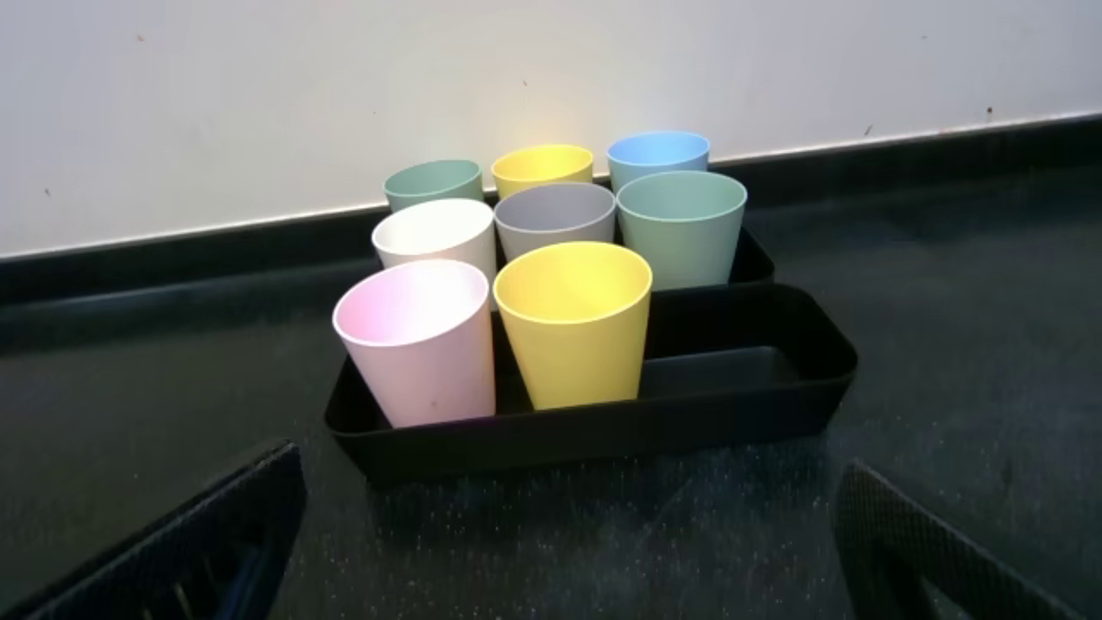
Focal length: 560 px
### In this image, which is closer: the mint cup @ <682, 205> or the pink cup @ <410, 316>?
(a) the mint cup
(b) the pink cup
(b)

### Estimate the yellow cup @ <572, 290>'s real width, not how big it looks in the image.
(a) 63 millimeters
(b) 30 millimeters
(a)

### What's the pink cup @ <410, 316>'s width?
(a) 107 millimeters
(b) 64 millimeters
(b)

### How broad is the mint cup @ <682, 205>?
(a) 14 millimeters
(b) 140 millimeters
(c) 30 millimeters
(d) 64 millimeters
(d)

